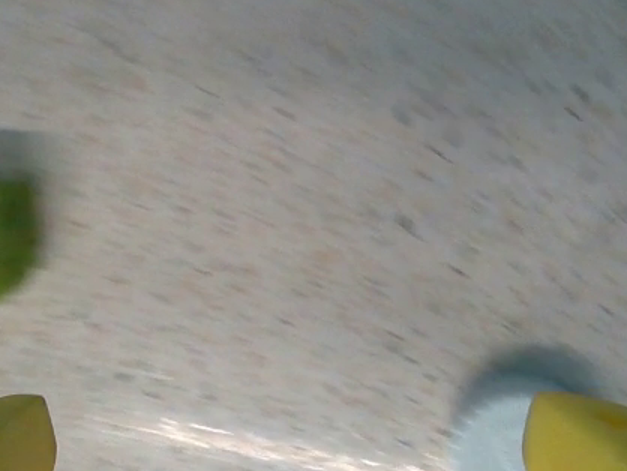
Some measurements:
1. Please tell me the depth of the white cap at (489, 462) as seen from the camera. Answer in cm. Digits only.
16.8
2. Seen from the camera, which is farther off, the spot at (165, 461) or the spot at (381, 107)?
spot at (165, 461)
3. What's the range from the camera to the spot at (27, 12), in cm? Digits only.
19.1
4. Give me the depth of the spot at (290, 137). Answer in cm. Digits only.
17.9
